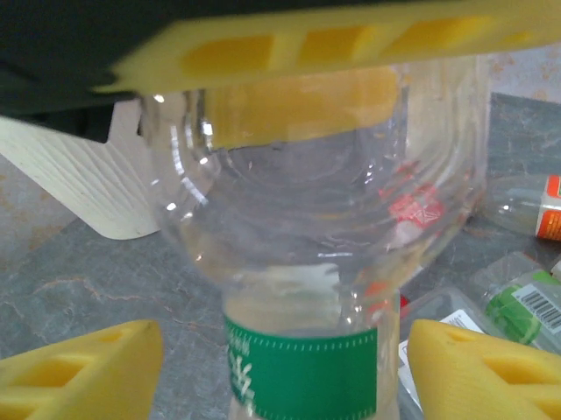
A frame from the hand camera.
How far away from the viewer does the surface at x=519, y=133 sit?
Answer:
The camera is 42.8 centimeters from the surface at x=519, y=133.
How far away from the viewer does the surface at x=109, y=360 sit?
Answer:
The camera is 6.8 centimeters from the surface at x=109, y=360.
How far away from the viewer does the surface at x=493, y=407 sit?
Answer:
The camera is 5.8 centimeters from the surface at x=493, y=407.
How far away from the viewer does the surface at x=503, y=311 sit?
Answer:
The camera is 24.5 centimeters from the surface at x=503, y=311.
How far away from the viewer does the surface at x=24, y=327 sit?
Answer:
The camera is 42.9 centimeters from the surface at x=24, y=327.
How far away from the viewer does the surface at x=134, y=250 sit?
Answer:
The camera is 47.3 centimeters from the surface at x=134, y=250.
